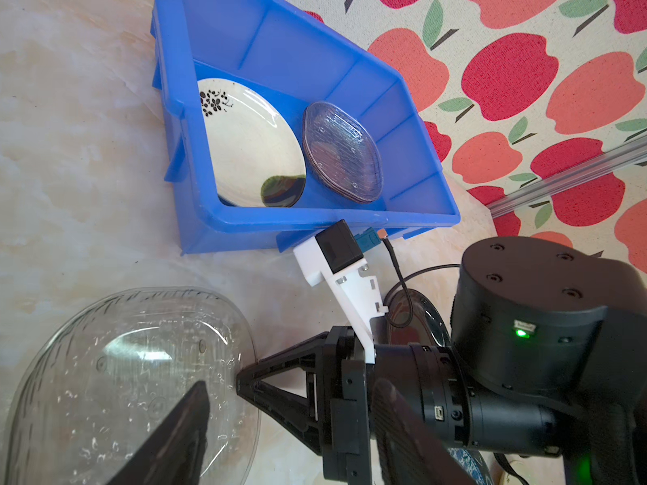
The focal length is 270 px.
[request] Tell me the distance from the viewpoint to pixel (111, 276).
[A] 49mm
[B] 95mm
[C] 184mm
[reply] [C] 184mm
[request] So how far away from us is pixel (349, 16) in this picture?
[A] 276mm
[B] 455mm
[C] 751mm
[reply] [B] 455mm
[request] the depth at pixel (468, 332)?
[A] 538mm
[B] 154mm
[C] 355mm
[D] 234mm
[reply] [B] 154mm
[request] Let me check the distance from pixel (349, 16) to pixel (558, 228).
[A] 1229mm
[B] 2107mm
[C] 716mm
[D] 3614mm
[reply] [C] 716mm
